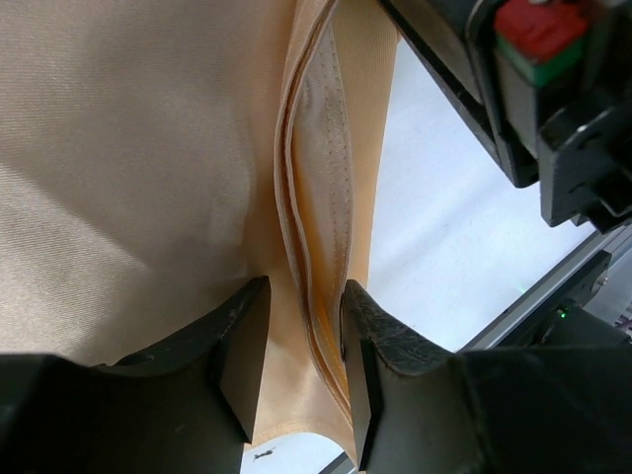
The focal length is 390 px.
the spot at column 120, row 38 observed depth = 3.6 in
the spot at column 493, row 287 observed depth = 11.3 in
the spot at column 106, row 82 depth estimate = 3.7 in
the spot at column 332, row 141 depth from viewpoint = 5.2 in
